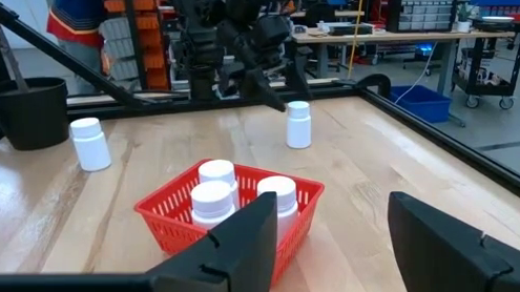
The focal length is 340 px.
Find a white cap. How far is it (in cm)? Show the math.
Pixel: (216, 170)
Edges: (199, 172), (234, 172)
Size in pixels = 234 - 199 = 35 px
Physical size ~ 3.5 cm
Distance from the camera = focal length * physical size / size in pixels = 340 * 3.5 / 35 = 34.0 cm
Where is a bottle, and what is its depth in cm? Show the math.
Pixel: (88, 136)
Edges: (83, 119), (97, 170)
Size in pixels = sqrt((97 - 83)**2 + (170 - 119)**2) = 53 px
Physical size ~ 7.5 cm
Distance from the camera = focal length * physical size / size in pixels = 340 * 7.5 / 53 = 48.1 cm
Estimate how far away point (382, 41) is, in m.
2.36
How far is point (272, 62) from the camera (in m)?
0.57
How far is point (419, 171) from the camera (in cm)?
48.0
